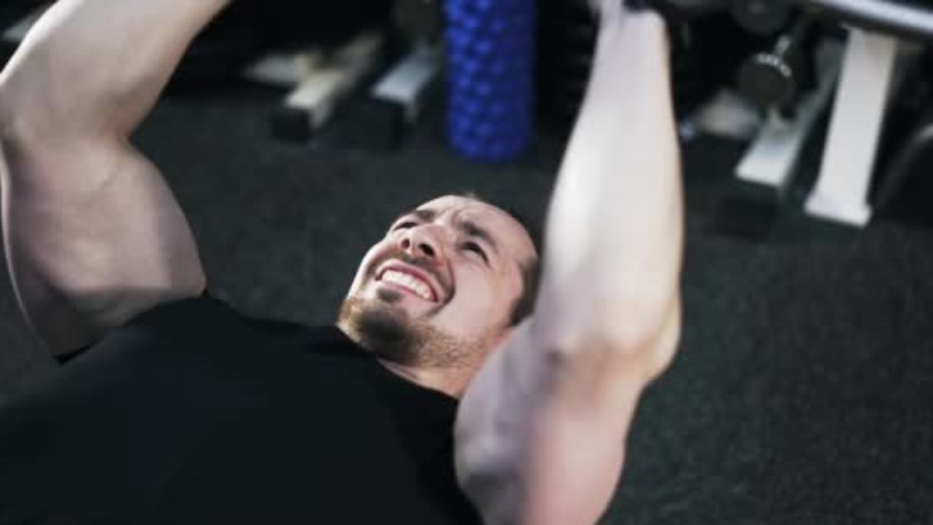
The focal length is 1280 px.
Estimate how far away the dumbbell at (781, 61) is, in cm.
239.6
